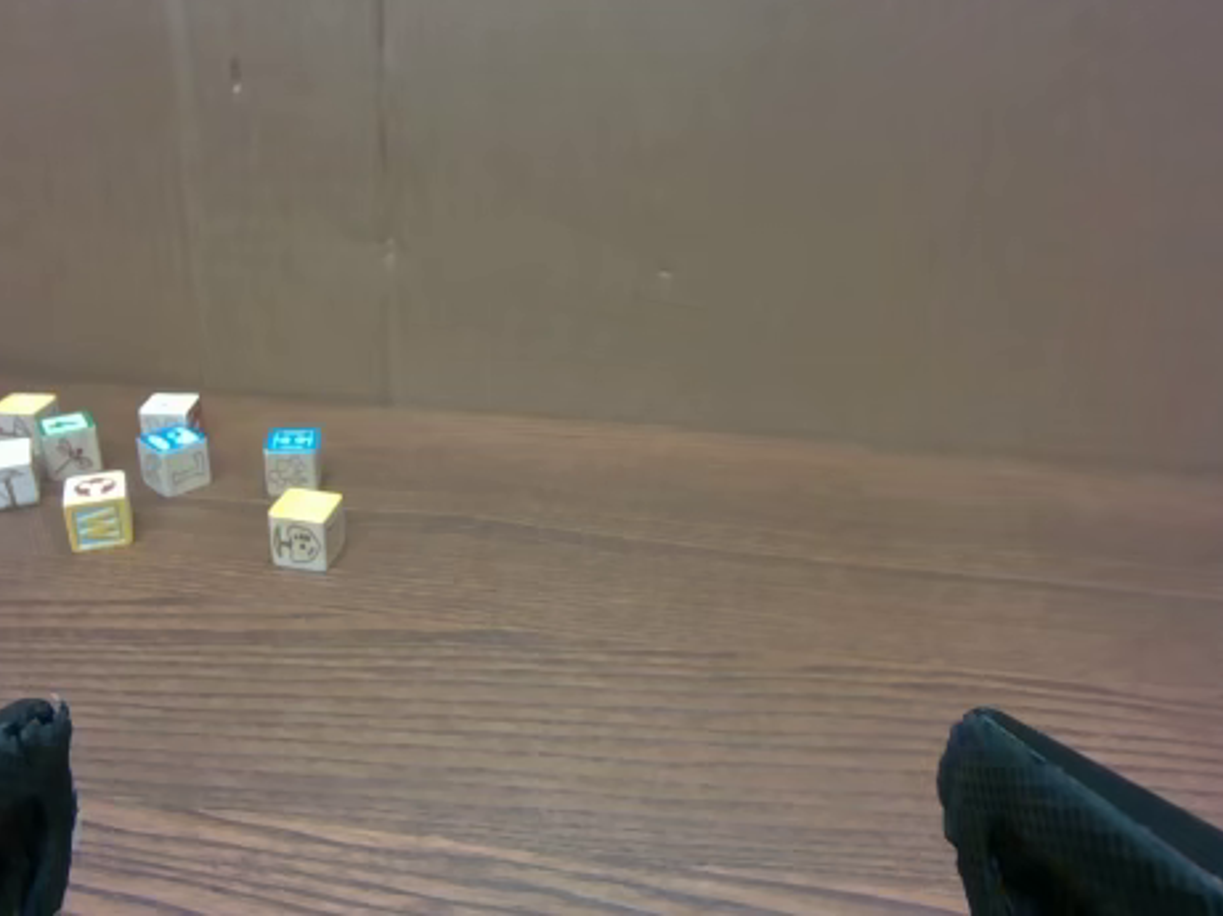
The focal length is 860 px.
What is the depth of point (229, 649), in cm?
39.0
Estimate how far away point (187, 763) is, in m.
0.328
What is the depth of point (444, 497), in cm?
52.3
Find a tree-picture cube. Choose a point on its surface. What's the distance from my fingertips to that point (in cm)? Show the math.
Where the fingertips would meet: at (529, 751), depth ≈ 9.5 cm
Tree-picture cube: at (176, 447), depth ≈ 50.2 cm
Forward = object depth - fingertip depth = 50.2 - 9.5 = 40.7 cm
Right of the fingertips ≈ -20.7 cm
Down from the fingertips ≈ -2.7 cm
Straight-line distance = sqrt(forward^2 + right^2 + down^2) = sqrt(40.7^2 + (-20.7)^2 + (-2.7)^2) = 45.7 cm
